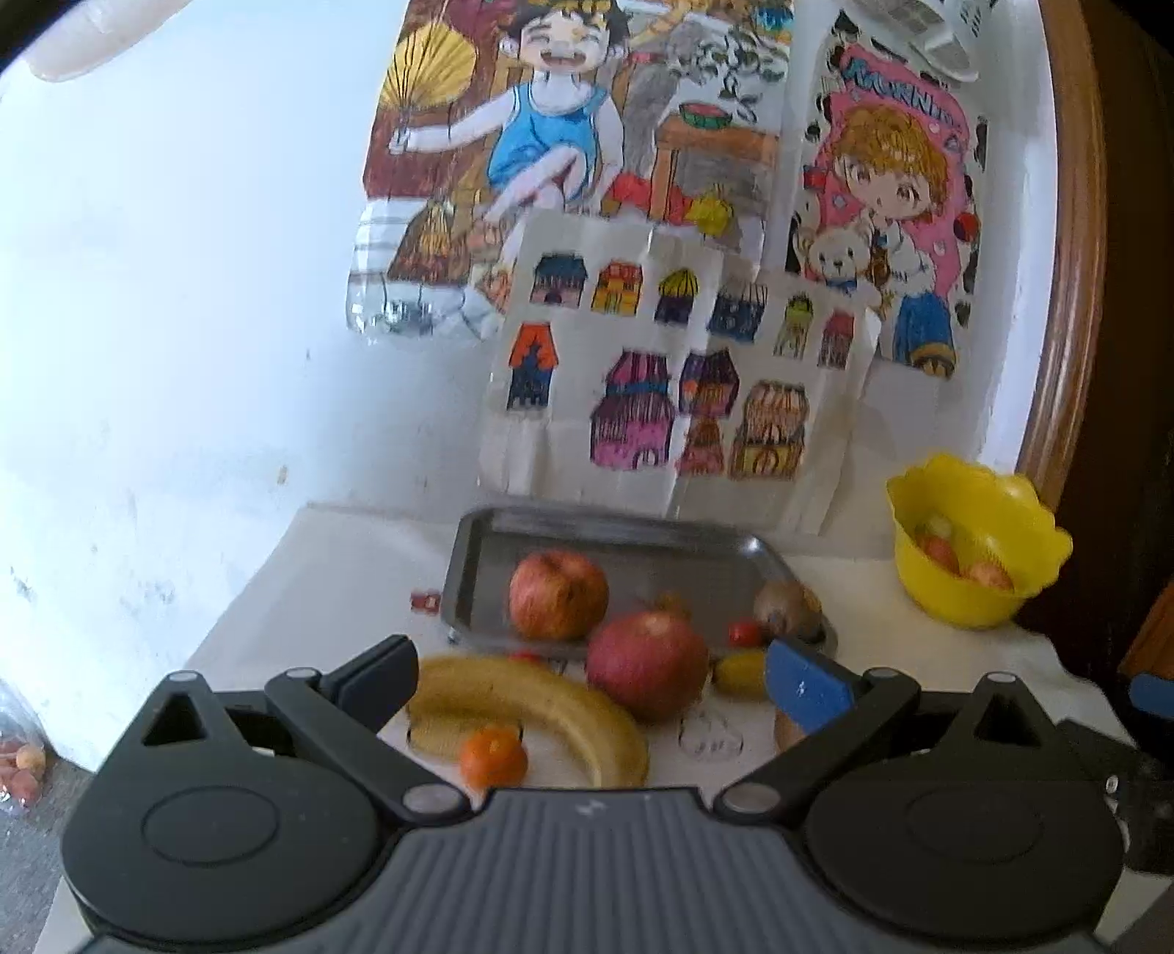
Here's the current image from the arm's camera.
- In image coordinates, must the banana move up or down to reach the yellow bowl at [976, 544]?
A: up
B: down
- A: up
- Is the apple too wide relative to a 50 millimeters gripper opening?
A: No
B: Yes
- B: Yes
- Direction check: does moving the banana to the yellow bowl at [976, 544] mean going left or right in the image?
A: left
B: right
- B: right
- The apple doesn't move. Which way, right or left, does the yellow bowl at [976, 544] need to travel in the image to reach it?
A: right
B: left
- B: left
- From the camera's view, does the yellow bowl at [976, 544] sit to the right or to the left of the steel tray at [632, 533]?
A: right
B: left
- A: right
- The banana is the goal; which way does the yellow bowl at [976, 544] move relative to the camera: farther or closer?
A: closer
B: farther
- A: closer
